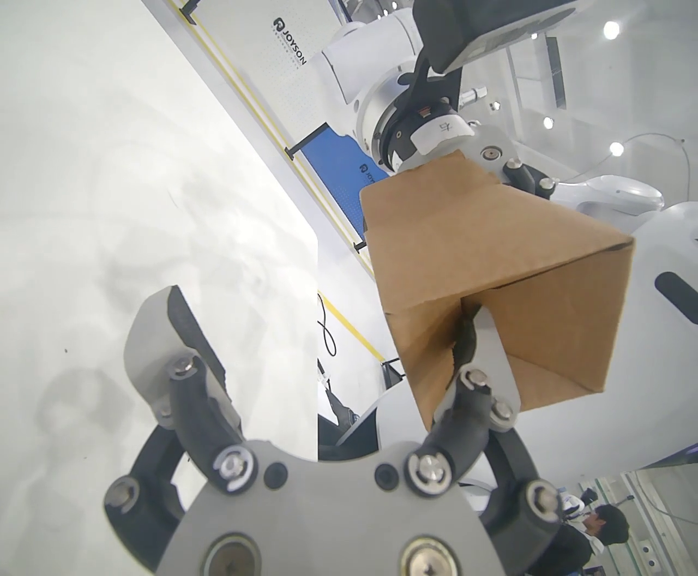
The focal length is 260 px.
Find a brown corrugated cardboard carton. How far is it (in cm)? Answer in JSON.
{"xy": [454, 239], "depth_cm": 10.2}
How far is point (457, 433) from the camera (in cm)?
6.6
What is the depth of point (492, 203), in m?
0.110
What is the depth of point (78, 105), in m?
0.226
